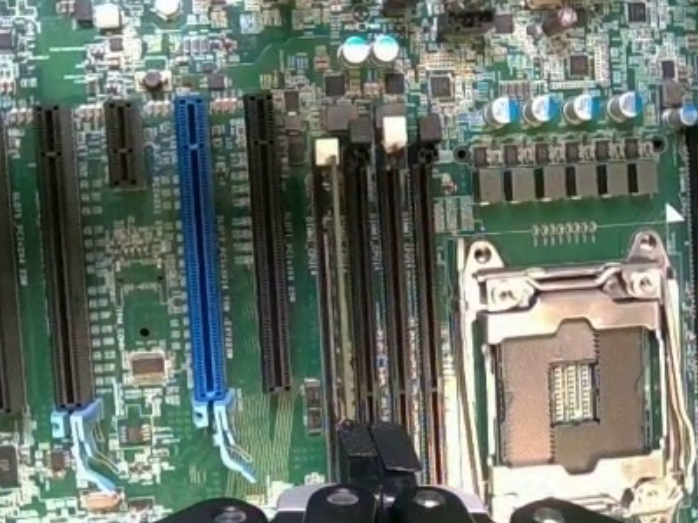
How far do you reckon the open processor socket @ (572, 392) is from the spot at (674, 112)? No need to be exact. 4 inches
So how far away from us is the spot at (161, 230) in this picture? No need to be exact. 8 inches
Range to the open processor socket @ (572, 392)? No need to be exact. 9 inches
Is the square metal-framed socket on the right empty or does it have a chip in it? It is empty, with its contact area exposed.
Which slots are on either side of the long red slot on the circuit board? The long coloured slot is blue, not red; black slots are beside it.
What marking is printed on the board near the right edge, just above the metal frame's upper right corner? A small white triangle
